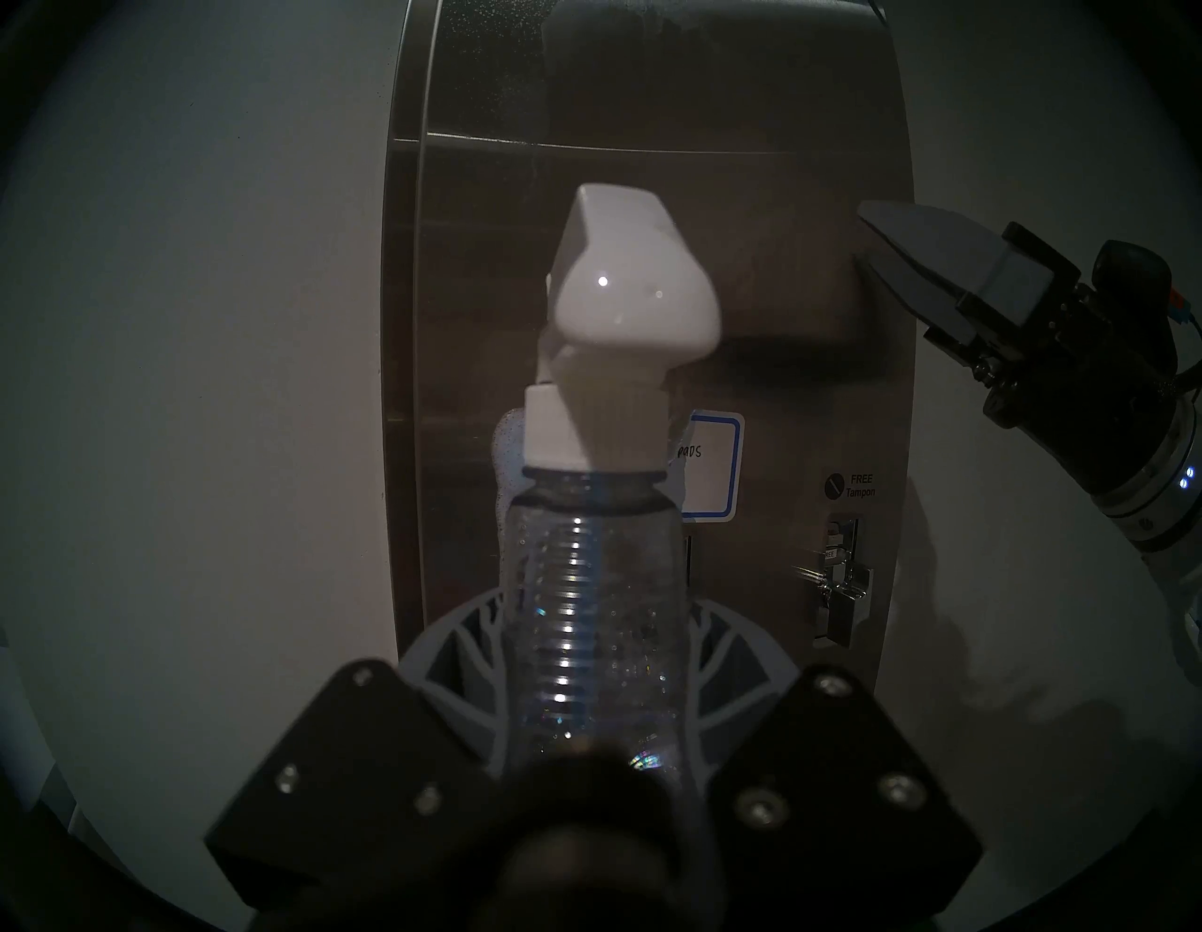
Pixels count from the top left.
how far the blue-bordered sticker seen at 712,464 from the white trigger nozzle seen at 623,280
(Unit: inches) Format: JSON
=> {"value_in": 6.7}
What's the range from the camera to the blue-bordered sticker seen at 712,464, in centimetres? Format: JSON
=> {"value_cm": 23.9}
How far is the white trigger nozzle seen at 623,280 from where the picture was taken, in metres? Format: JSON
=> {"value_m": 0.081}
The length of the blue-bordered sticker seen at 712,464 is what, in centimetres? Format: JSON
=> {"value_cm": 5.9}
